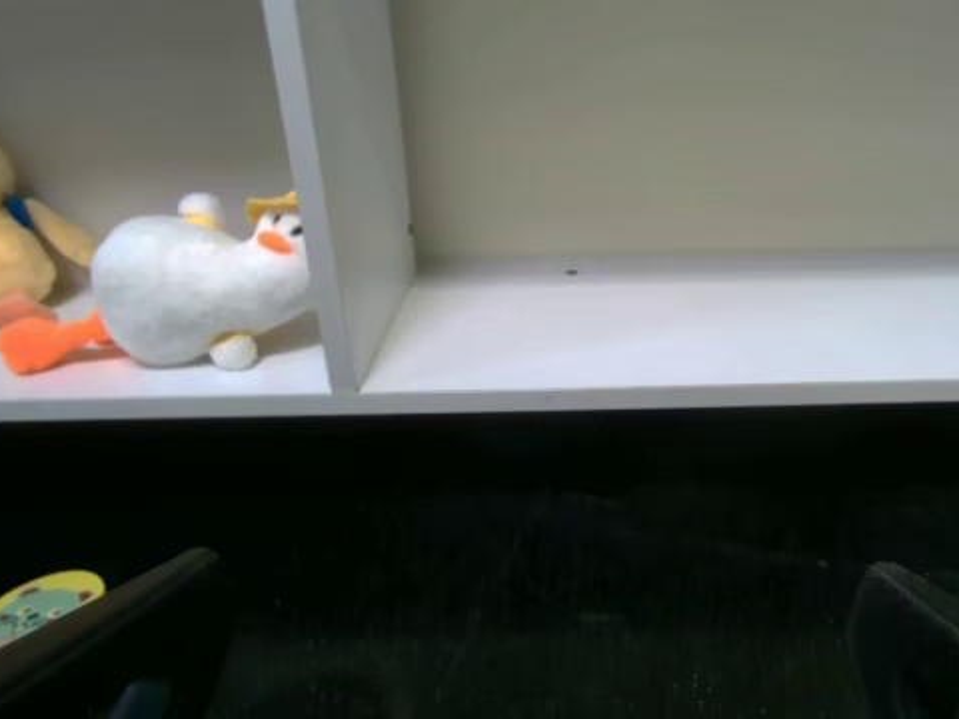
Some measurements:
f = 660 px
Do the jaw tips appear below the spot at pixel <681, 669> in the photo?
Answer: no
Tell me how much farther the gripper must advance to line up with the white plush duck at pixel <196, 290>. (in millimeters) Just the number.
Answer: 223
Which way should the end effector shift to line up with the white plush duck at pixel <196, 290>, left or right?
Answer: left
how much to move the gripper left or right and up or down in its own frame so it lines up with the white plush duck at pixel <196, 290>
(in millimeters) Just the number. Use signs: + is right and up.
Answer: [-174, -45]
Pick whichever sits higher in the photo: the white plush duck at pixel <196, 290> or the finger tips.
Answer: the white plush duck at pixel <196, 290>
